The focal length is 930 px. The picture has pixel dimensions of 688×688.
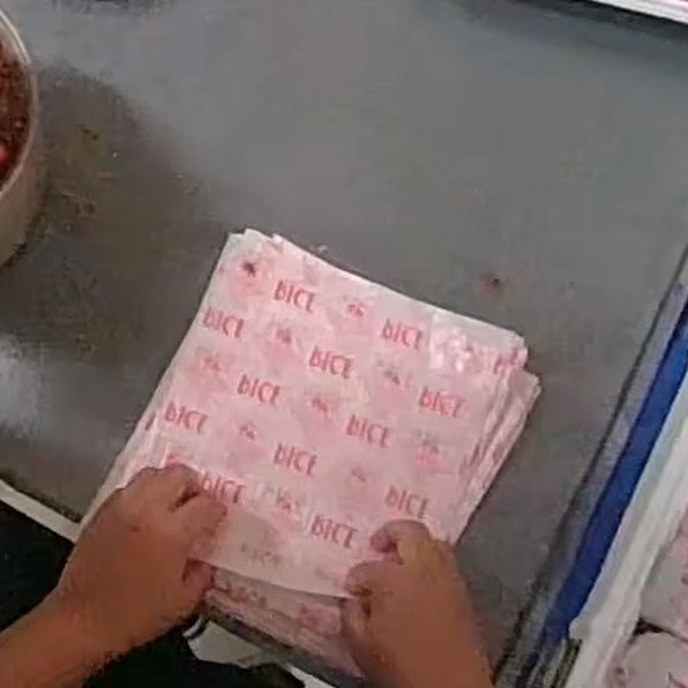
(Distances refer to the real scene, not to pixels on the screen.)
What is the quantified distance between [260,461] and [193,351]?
0.105 metres

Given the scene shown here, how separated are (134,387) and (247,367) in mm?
94

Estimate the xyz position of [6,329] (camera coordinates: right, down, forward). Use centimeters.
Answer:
(-28.0, -1.2, 73.3)

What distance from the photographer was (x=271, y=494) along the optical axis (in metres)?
0.729

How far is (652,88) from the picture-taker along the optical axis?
83.6 cm

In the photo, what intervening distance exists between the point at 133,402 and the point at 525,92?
0.438 m

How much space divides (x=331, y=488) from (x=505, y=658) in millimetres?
177

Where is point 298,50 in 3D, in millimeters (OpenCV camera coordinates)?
(-46, -270, 869)

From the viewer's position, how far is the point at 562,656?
2.129ft

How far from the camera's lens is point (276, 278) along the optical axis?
77.1cm

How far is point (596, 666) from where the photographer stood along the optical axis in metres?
0.644

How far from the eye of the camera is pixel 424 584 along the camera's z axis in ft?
2.132

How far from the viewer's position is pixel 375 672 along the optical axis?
24.68 inches

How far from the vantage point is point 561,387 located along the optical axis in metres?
0.806

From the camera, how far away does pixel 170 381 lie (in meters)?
0.742

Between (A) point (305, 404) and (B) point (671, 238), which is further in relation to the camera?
(B) point (671, 238)

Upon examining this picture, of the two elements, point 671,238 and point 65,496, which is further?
point 671,238

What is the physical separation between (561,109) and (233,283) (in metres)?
0.329

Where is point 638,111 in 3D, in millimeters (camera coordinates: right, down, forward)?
(243, -195, 837)

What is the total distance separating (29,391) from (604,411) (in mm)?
467
